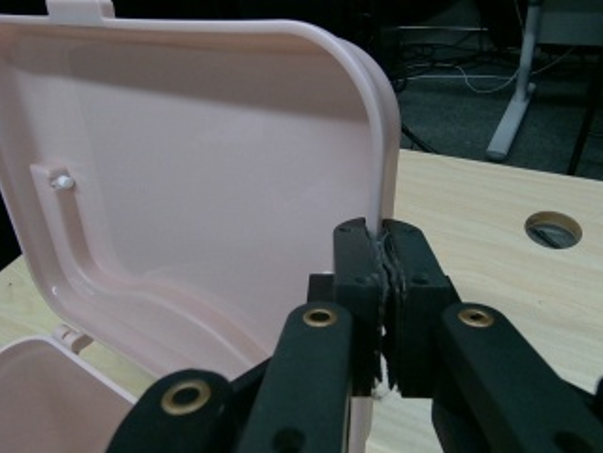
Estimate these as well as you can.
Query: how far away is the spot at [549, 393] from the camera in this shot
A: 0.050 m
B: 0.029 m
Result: A
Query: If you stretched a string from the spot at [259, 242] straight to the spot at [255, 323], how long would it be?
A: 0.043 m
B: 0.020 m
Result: A
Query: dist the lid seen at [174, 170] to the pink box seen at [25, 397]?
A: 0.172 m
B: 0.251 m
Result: A
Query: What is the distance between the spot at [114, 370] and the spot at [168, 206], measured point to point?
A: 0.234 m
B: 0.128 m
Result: A
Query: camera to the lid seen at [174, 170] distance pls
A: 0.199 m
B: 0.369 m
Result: A
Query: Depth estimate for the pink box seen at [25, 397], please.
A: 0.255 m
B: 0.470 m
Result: A
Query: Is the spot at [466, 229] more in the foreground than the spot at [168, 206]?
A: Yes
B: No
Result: B
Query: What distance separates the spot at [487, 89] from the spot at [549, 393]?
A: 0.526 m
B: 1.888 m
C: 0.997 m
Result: B
